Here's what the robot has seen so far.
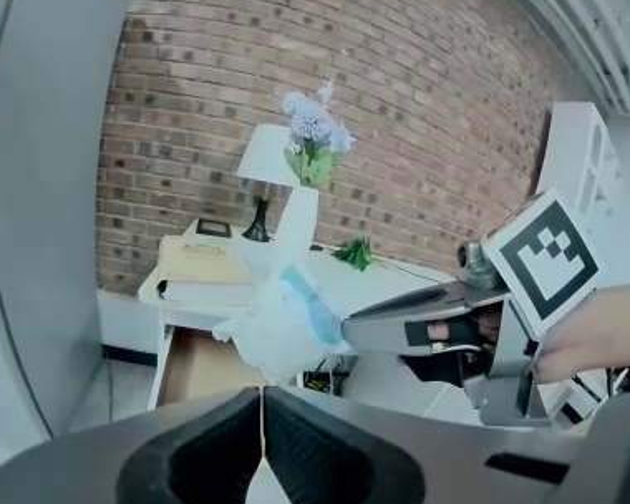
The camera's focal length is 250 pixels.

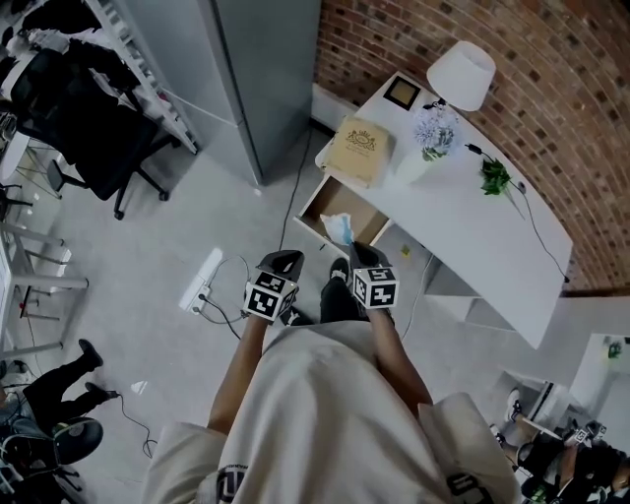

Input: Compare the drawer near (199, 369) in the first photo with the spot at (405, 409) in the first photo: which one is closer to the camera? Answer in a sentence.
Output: Pretty sure it's the drawer near (199, 369) in the first photo.
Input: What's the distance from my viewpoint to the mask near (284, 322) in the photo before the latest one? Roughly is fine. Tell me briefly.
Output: Maybe 215 mm.
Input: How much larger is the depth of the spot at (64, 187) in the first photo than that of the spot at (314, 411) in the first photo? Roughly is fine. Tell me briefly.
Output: About 382 mm.
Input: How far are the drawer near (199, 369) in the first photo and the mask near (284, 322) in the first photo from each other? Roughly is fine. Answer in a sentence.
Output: It's about 426 mm.
